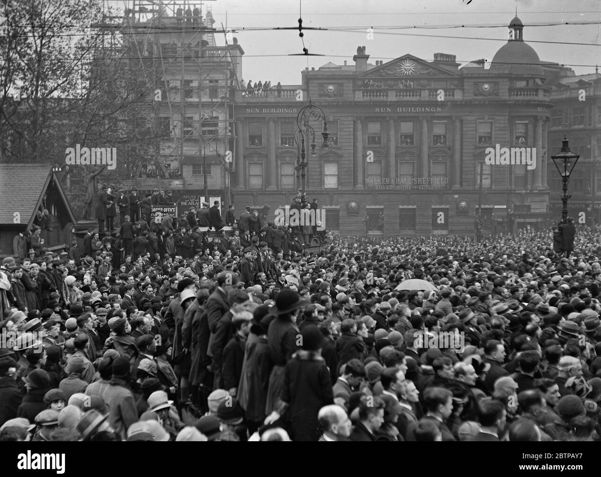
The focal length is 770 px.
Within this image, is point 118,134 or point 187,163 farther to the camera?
point 187,163

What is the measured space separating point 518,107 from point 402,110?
1030 centimetres

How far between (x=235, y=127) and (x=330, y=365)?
5936cm

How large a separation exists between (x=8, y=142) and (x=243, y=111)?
32.1 meters

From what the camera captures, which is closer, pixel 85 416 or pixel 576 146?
pixel 85 416

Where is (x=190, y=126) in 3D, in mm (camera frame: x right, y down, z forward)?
(-8955, -9089, 62327)

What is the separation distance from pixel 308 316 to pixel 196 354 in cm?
143

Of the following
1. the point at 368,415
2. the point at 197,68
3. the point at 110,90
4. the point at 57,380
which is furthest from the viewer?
the point at 197,68

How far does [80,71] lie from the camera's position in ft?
117

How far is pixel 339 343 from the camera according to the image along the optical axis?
31.1 ft

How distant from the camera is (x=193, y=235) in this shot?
28498mm

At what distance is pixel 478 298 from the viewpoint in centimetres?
1379

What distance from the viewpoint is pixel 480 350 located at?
936cm

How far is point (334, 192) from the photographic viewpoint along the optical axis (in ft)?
221

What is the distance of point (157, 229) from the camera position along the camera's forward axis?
28044mm

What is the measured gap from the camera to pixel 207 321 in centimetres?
897

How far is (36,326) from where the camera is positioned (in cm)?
1147

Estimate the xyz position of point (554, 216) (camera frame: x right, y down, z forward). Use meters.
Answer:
(23.37, -2.00, 70.52)

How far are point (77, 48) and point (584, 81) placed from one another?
1860 inches

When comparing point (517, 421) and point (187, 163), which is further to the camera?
point (187, 163)

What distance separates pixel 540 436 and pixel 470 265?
15588 millimetres

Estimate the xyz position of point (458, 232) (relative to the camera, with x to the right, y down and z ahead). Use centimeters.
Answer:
(1377, -49, 6670)

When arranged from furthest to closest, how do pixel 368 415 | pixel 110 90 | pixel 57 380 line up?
1. pixel 110 90
2. pixel 57 380
3. pixel 368 415
